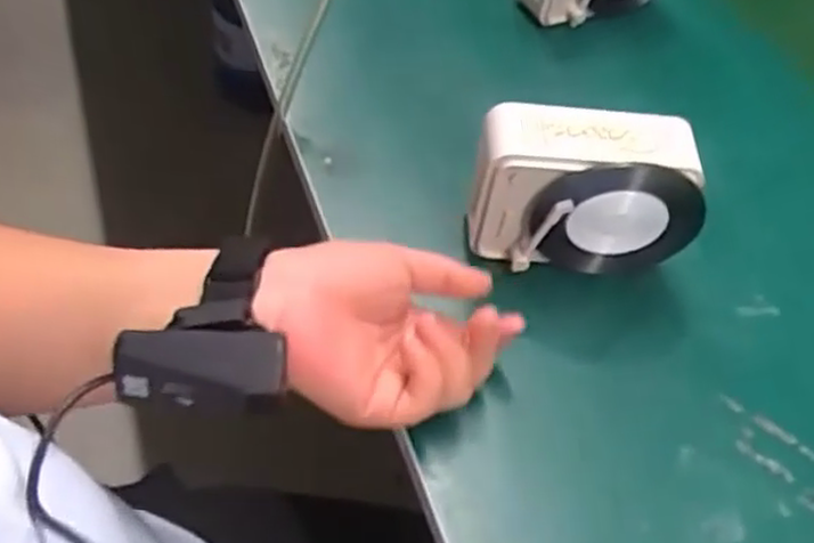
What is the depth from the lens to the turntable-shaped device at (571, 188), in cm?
50.3
